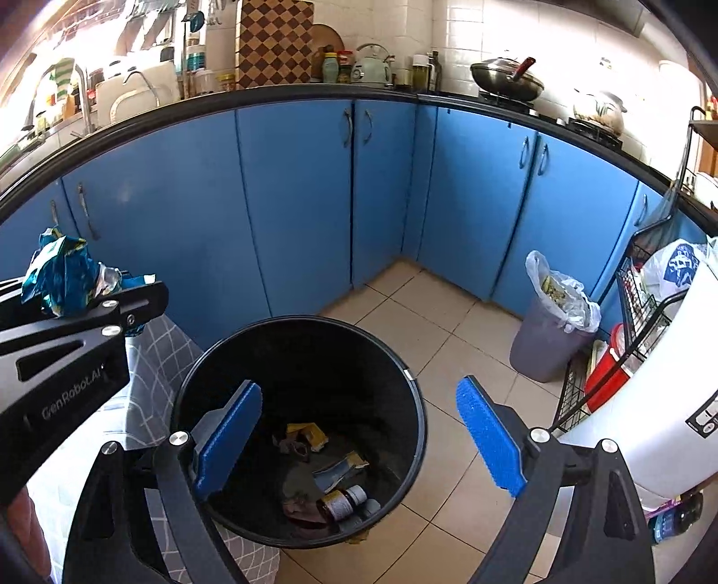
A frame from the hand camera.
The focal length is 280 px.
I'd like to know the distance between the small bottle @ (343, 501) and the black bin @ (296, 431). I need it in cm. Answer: approx. 13.5cm
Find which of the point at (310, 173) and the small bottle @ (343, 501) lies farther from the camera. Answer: the point at (310, 173)
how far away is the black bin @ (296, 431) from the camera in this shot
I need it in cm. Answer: approx. 39.8cm
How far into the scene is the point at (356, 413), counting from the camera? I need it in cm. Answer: approx. 36.9cm
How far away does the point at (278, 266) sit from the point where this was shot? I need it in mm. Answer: approx. 739mm
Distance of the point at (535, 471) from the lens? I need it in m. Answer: approx. 0.053m
